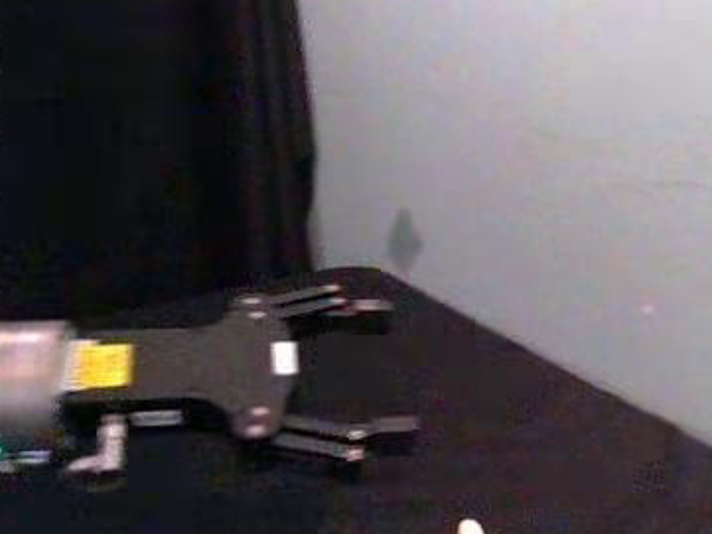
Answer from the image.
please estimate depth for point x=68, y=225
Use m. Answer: 0.954
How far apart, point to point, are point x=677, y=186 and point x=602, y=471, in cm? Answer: 19.0
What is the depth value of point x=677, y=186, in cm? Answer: 48.6
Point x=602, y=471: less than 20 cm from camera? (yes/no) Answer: no
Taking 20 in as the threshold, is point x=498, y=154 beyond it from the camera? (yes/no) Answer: yes
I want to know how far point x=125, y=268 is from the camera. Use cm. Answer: 99.8
